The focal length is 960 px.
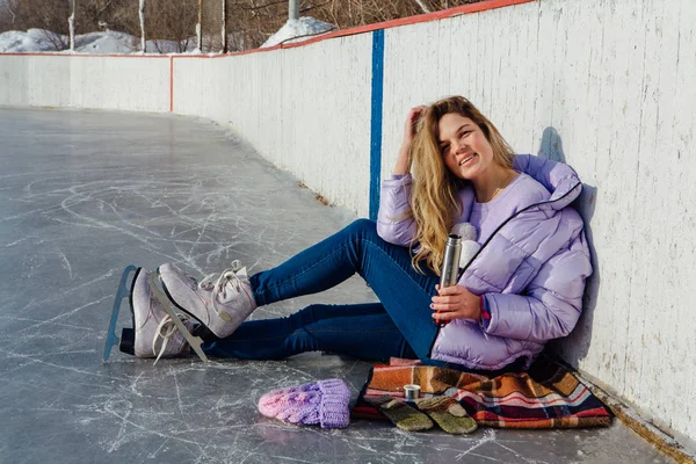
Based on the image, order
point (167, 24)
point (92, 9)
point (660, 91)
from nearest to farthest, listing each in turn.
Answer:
point (660, 91) < point (167, 24) < point (92, 9)

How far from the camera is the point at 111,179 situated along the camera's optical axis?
27.7 feet

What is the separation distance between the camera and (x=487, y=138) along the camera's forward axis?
10.1ft

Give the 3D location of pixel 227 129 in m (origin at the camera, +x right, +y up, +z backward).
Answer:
(-1.93, 1.65, -15.38)

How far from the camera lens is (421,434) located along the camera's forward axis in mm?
2664

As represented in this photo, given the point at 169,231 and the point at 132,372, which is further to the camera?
the point at 169,231

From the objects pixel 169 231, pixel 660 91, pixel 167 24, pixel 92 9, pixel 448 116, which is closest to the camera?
pixel 660 91

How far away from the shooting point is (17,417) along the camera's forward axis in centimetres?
277

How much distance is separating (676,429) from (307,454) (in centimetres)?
97

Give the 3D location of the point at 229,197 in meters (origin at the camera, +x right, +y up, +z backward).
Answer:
(-0.92, 0.26, -7.39)

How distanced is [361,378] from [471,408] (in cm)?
53

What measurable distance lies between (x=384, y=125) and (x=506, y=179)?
266 cm

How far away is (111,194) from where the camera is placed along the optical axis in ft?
24.5

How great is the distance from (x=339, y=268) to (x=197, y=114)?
17.1 m

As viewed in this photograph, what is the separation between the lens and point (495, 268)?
9.33 feet

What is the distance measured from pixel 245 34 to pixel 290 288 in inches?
751

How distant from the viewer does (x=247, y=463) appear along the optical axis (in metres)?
2.46

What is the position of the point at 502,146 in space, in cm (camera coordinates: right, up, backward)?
(50, 28, -308)

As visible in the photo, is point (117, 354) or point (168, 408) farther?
point (117, 354)

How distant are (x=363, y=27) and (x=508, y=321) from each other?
12.7 feet

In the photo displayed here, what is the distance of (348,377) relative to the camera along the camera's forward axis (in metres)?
3.19

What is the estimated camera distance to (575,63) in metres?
3.04

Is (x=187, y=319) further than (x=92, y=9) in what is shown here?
No
